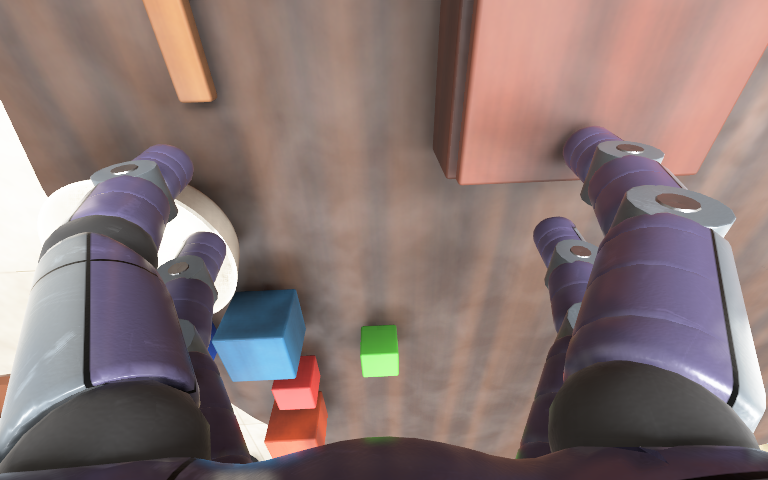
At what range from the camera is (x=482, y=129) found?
0.138 m

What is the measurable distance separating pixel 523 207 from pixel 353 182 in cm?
12.0

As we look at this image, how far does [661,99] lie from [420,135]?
112 millimetres

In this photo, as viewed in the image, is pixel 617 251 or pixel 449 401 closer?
pixel 617 251

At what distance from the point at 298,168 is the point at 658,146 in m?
0.187

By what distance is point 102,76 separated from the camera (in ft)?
0.570

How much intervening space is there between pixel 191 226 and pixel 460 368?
27.9 cm

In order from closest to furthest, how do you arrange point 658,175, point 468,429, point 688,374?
point 688,374 → point 658,175 → point 468,429

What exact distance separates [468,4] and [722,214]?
4.26 inches

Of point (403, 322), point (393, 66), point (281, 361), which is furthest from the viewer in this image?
point (403, 322)

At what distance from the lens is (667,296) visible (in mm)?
52

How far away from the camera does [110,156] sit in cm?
19.8

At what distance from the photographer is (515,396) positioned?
1.218ft

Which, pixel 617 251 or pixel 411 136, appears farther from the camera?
pixel 411 136

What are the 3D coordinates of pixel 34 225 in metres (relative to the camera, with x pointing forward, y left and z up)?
(1.101, 1.185, 0.049)

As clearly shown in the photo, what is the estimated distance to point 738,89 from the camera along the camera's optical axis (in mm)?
132

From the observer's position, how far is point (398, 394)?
0.360 m

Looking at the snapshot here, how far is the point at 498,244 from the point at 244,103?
0.639 ft

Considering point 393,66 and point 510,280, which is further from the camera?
point 510,280

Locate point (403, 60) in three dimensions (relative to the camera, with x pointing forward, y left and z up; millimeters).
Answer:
(174, -10, 96)

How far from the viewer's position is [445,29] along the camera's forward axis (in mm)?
151

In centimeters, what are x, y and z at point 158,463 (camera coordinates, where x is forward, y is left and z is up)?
(3.6, 2.5, -2.5)

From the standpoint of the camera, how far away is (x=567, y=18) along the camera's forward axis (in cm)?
11.6
